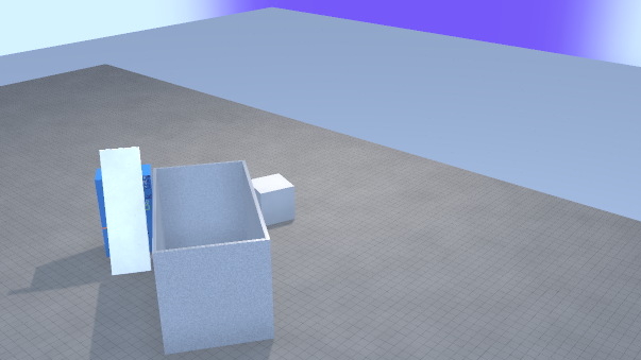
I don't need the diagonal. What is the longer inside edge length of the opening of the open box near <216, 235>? 0.22 m
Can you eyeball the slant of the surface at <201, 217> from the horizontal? 90°
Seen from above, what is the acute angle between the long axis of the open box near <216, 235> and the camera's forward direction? 12°
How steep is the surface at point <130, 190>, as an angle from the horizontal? 67°
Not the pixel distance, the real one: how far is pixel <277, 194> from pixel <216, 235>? 0.12 m
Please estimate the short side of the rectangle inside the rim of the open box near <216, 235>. 0.11 m
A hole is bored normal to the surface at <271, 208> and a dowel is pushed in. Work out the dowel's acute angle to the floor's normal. 90°
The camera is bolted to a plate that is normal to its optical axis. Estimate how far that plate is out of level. 66°
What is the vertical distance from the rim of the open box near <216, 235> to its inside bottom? 0.12 m
